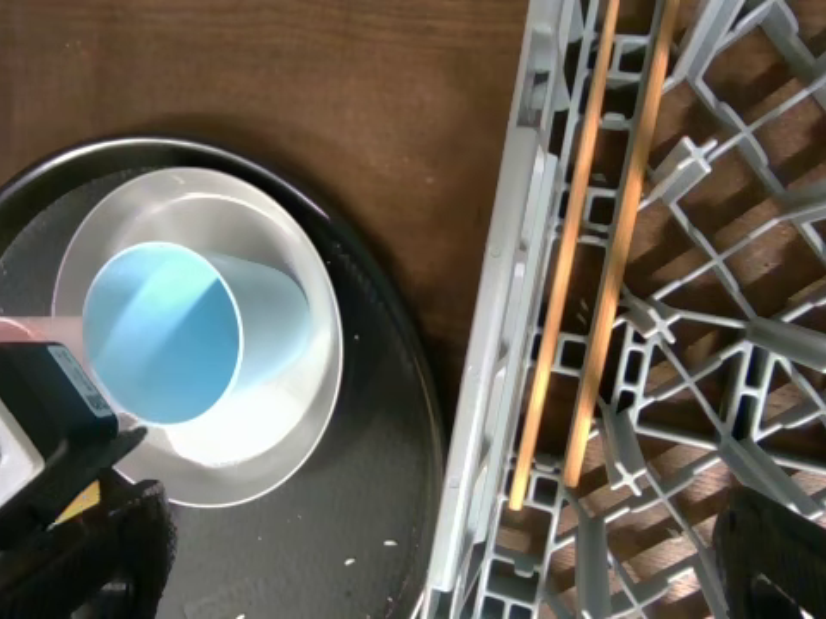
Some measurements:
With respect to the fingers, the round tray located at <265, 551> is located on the left.
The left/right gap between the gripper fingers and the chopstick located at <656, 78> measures 0.092 m right.
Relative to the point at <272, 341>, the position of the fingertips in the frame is lower.
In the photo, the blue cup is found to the left of the gripper.
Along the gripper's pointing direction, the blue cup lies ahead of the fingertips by 0.176 m.
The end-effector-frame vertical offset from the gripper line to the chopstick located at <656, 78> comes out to 0.062 m up.
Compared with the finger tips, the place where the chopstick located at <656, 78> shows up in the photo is higher.
